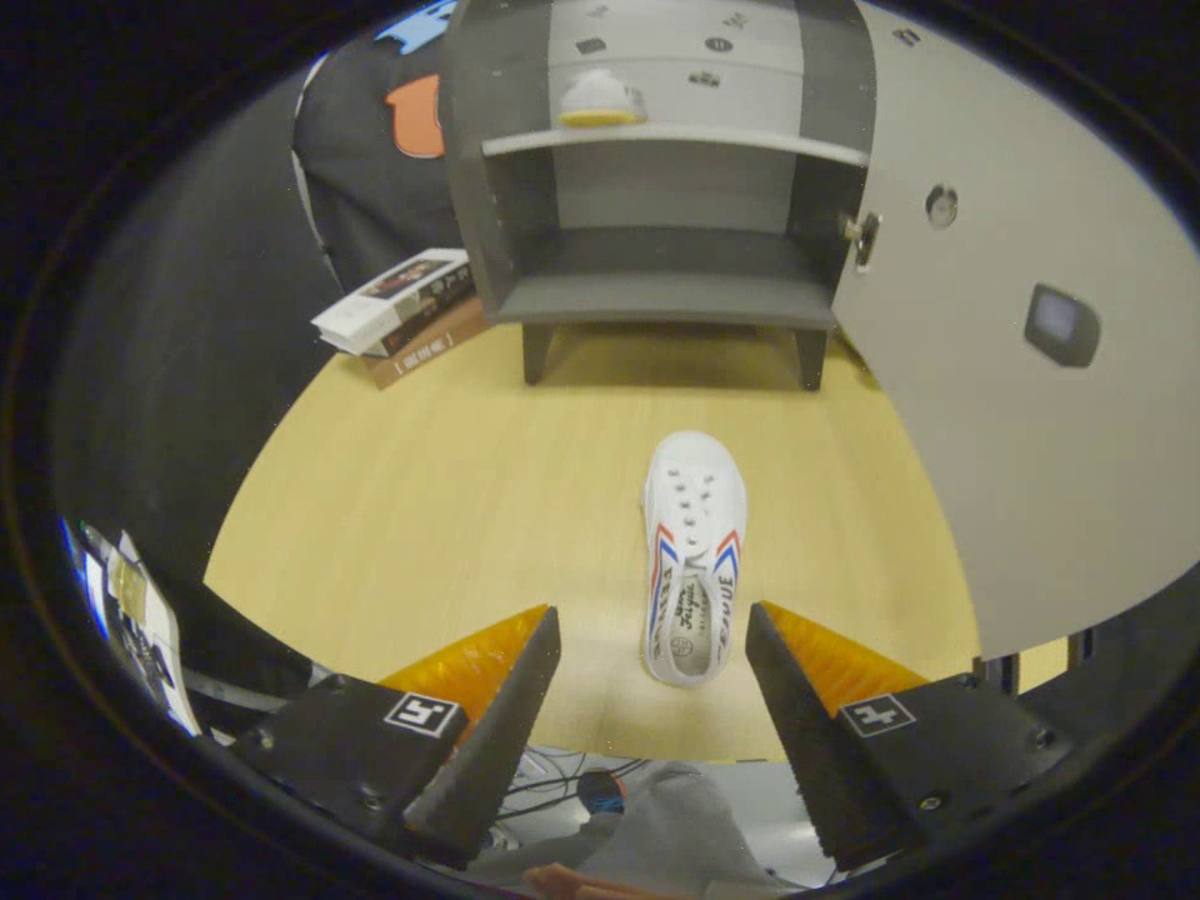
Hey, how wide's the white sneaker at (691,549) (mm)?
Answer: roughly 67 mm
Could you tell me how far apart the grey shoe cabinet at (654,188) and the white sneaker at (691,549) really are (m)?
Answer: roughly 0.585 m
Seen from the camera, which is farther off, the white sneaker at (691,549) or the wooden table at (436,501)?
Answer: the wooden table
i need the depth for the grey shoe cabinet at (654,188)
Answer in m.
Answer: roughly 0.486 m
